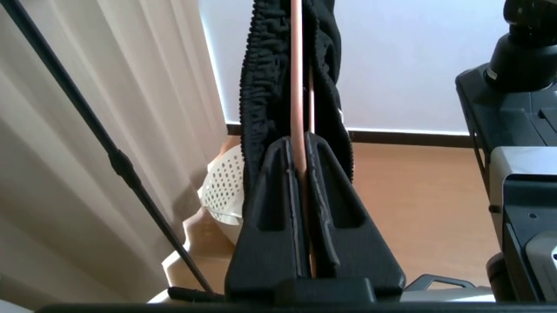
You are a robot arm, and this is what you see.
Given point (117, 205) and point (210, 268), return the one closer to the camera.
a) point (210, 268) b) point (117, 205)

b

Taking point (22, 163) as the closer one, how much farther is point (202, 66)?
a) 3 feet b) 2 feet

a

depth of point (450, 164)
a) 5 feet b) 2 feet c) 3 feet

a

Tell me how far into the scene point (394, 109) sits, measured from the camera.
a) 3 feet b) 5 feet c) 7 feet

b

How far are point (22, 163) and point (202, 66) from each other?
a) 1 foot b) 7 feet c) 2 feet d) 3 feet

d

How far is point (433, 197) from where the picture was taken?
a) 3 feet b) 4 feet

b

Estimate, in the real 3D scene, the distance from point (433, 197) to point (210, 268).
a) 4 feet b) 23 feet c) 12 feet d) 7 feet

a

